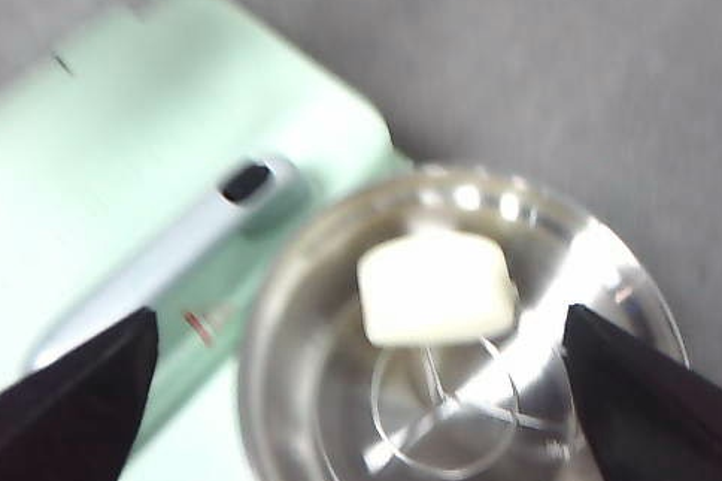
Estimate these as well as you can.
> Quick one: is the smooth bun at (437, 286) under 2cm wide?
no
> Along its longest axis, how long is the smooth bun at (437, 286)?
6.1cm
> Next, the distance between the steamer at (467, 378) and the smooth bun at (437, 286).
5.0cm
